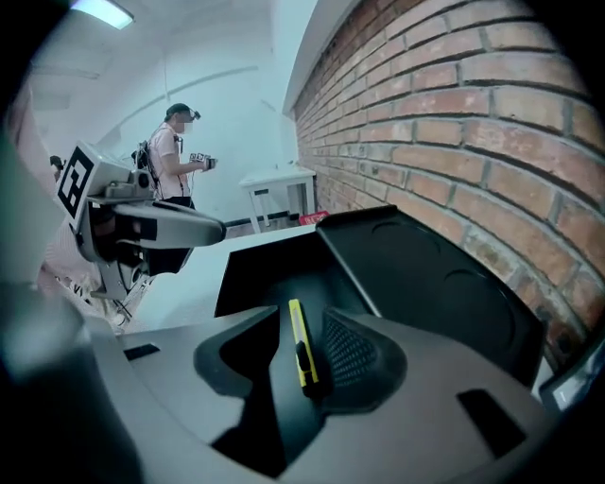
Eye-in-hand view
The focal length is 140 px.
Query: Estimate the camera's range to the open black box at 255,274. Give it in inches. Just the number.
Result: 7.8
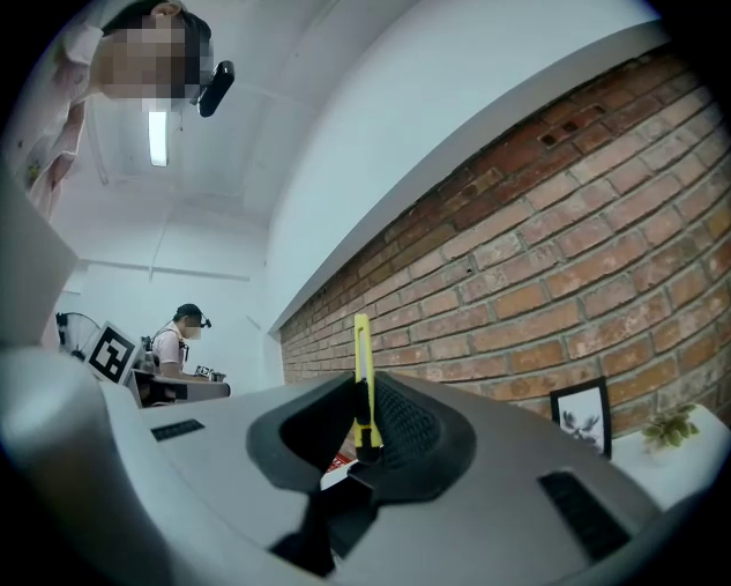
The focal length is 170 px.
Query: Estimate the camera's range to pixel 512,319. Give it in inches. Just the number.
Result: 11.4
